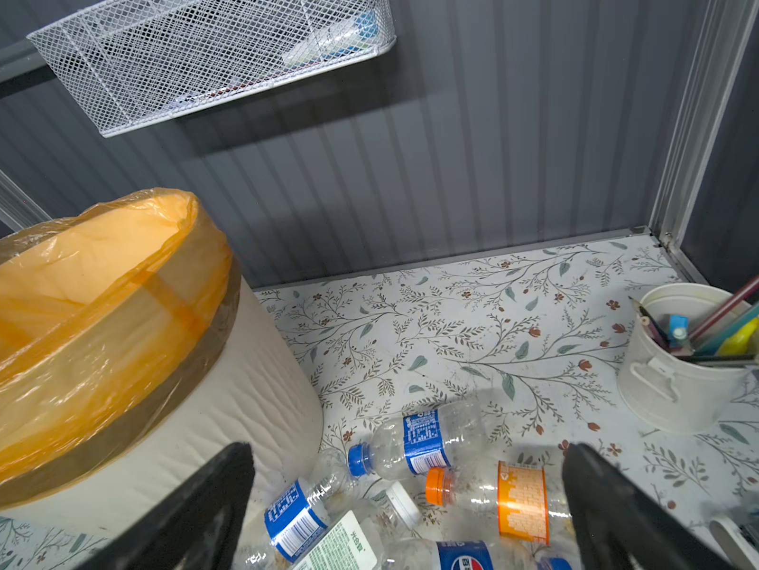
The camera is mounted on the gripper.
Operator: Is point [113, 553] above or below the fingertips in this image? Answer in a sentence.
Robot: In the image, point [113, 553] is below the fingertips.
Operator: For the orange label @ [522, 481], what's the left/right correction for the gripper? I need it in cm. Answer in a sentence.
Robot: The lateral move that lines the hand up with the orange label @ [522, 481] is 10.2 cm right.
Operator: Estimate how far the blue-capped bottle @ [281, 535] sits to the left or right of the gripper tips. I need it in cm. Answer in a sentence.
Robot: With respect to the gripper tips, the lateral displacement of the blue-capped bottle @ [281, 535] is 12.0 cm left.
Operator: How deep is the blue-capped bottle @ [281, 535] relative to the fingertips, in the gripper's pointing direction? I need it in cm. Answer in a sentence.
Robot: Along where the gripper points, the separation between its tips and the blue-capped bottle @ [281, 535] is 11.0 cm.
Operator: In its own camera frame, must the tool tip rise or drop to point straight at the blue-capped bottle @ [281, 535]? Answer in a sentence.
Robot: To point straight at the blue-capped bottle @ [281, 535], the robot's hand shifts in its camera picture down.
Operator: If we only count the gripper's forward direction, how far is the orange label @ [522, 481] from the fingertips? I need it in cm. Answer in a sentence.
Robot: Only counting the approach direction, the orange label @ [522, 481] is forward of the fingertip plane by 11.4 cm.
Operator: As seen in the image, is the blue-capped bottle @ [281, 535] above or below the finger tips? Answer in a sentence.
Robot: In the image, the blue-capped bottle @ [281, 535] is below the finger tips.
